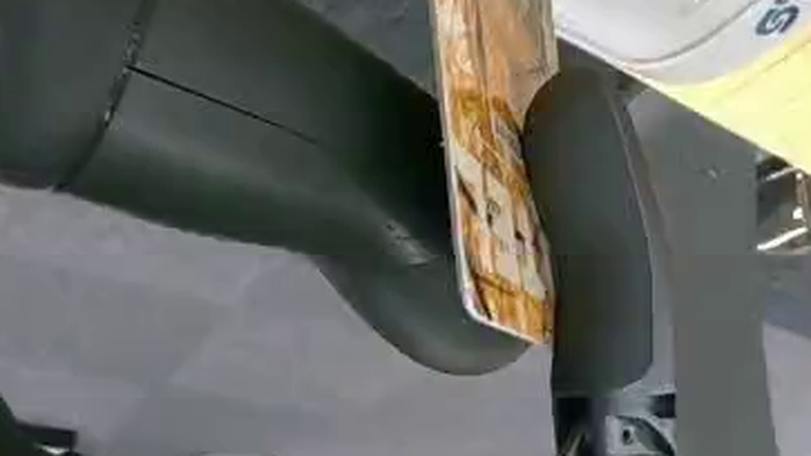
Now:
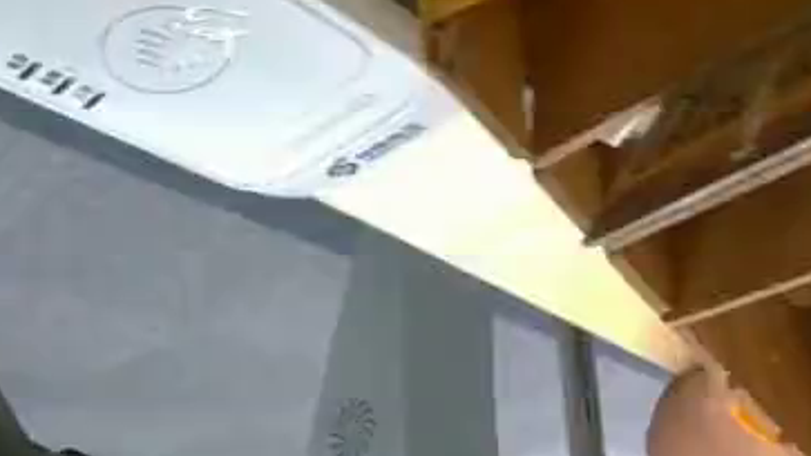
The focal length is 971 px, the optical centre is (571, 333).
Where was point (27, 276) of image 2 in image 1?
[300, 310]
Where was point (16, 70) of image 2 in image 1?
out of view
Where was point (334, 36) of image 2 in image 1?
out of view
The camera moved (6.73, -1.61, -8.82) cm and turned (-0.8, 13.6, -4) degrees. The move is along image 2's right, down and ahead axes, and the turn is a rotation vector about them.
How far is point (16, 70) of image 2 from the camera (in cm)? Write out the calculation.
In image 1: out of view, so can't triangulate
Depth by eye ≈ 23.3 cm
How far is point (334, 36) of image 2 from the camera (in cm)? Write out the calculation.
In image 1: out of view, so can't triangulate
Depth by eye ≈ 23.4 cm
